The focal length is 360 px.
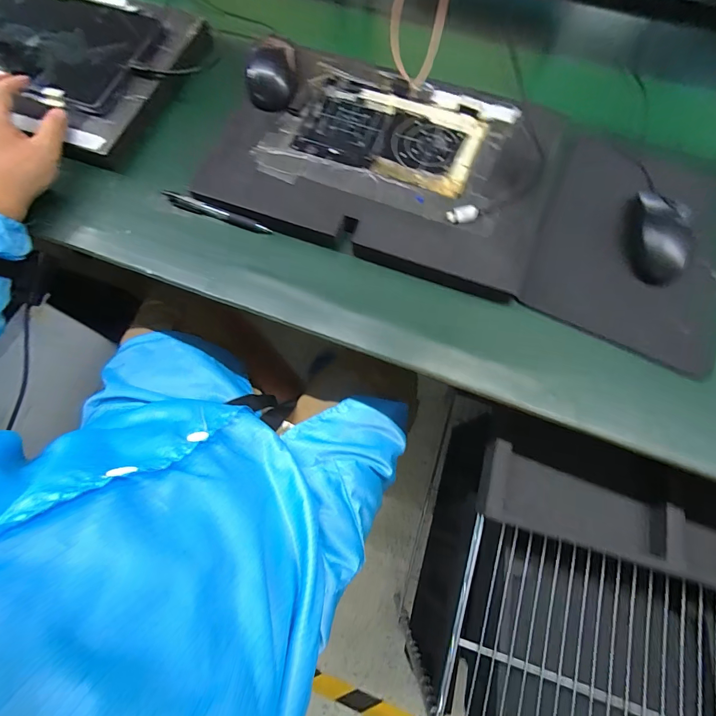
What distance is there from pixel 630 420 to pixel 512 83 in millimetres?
525

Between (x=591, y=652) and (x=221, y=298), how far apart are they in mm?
619

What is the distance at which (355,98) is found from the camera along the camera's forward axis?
451mm

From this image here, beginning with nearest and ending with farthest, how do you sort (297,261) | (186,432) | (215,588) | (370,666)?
(215,588) < (186,432) < (297,261) < (370,666)

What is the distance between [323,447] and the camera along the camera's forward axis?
0.475 m

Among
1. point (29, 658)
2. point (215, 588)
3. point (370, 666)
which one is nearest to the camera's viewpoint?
point (29, 658)

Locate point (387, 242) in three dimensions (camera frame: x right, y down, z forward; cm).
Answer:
(3.2, -12.3, 38.8)

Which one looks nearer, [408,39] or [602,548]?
[602,548]

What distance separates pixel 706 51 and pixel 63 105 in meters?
0.928

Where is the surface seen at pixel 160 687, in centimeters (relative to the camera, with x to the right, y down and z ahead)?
(-9.6, 16.0, 17.7)

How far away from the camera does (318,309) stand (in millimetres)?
395

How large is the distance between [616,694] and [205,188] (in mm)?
761

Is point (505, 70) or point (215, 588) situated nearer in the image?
point (215, 588)

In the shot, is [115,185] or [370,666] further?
[370,666]

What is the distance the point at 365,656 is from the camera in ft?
2.822

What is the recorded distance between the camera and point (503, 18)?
0.611 metres

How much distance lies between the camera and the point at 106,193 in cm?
44.1

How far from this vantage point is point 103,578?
20.0cm

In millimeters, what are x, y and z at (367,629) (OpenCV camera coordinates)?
(24, 652, 871)

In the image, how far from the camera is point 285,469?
41.2cm

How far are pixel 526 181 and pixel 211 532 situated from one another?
1.537ft

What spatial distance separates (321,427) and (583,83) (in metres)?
0.626

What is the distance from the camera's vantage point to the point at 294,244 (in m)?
0.422
